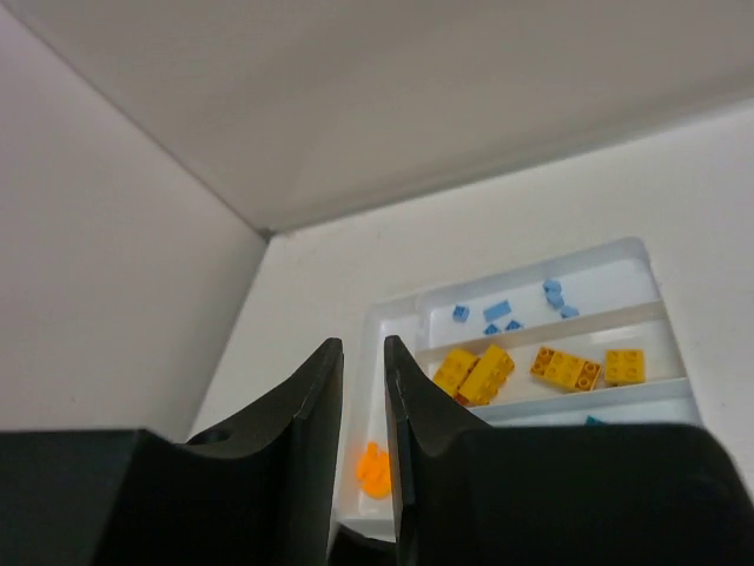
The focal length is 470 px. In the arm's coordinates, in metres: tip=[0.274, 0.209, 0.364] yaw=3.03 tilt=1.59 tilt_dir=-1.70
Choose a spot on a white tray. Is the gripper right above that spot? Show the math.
White tray: at (608, 280)
Where the gripper would land: (607, 550)
Error right in the image ≈ 0.081 m
Error up in the image ≈ 0.247 m
Image right, in the arm's axes = (cos(yaw), sin(yaw)) = (cos(3.03), sin(3.03)) = (-0.994, 0.111)
Image up, in the arm's axes = (-sin(yaw), cos(yaw)) = (-0.111, -0.994)
Move = error right × image right + error up × image up = 0.081 × (-0.994, 0.111) + 0.247 × (-0.111, -0.994) = (-0.108, -0.237) m
Target = tip + move = (0.274, 0.209) + (-0.108, -0.237) = (0.166, -0.028) m
Distance to move = √((-0.108)² + (-0.237)²) = 0.260 m
Lined up (within 0.02 m)? 0.260 ≥ 0.02, so no
